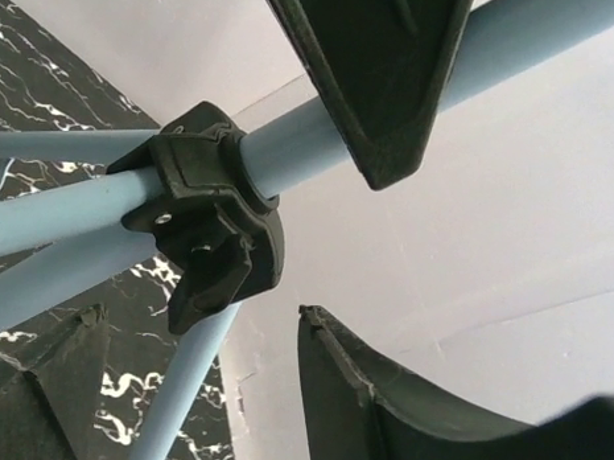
the tripod leg seen at (81, 261) horizontal side vs hand:
left
gripper approach offset of the tripod leg seen at (81, 261) (mm):
32
